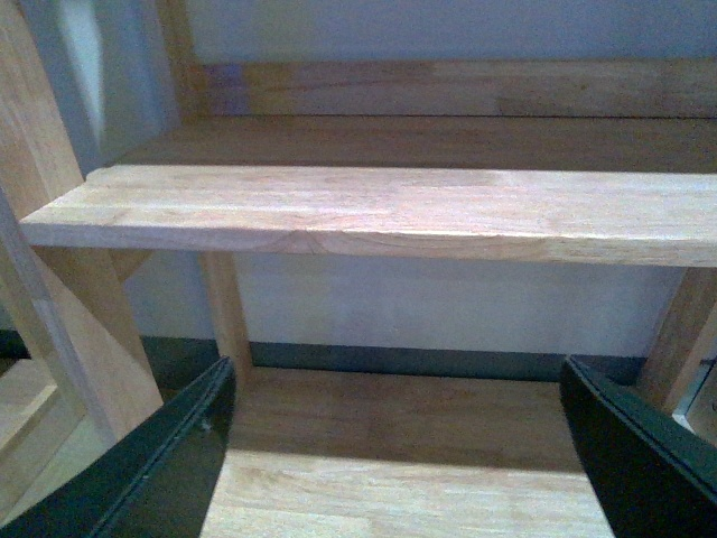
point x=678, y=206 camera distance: 282 mm
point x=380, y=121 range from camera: 479 mm
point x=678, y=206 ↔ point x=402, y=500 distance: 446 mm
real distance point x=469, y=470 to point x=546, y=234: 429 mm
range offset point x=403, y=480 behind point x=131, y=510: 513 mm
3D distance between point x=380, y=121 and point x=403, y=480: 442 mm
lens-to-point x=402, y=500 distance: 550 mm
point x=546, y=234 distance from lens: 252 mm
